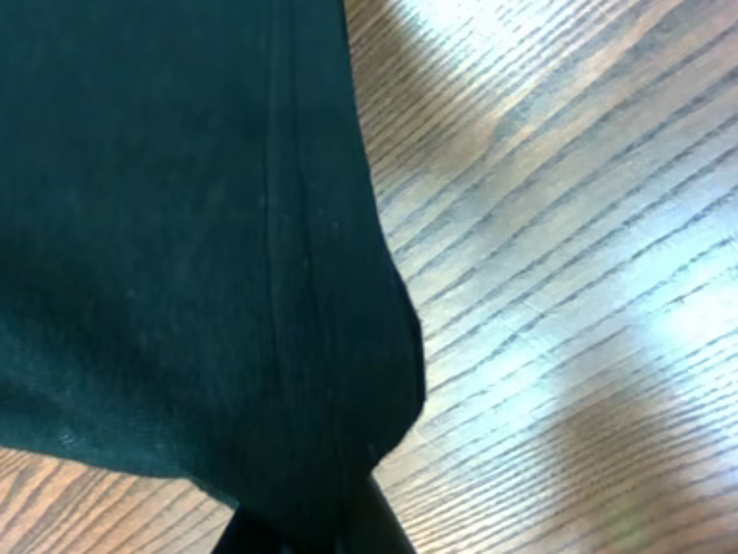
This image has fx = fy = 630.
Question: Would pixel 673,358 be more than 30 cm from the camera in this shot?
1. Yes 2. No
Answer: 2. No

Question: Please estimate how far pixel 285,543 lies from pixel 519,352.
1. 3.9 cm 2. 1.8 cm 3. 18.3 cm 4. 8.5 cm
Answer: 3. 18.3 cm

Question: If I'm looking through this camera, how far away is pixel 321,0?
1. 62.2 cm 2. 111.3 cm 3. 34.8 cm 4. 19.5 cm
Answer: 4. 19.5 cm

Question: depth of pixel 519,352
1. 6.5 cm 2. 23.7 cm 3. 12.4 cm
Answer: 2. 23.7 cm

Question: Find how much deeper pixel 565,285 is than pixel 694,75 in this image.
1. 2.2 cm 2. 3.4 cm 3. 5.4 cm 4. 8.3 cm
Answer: 2. 3.4 cm

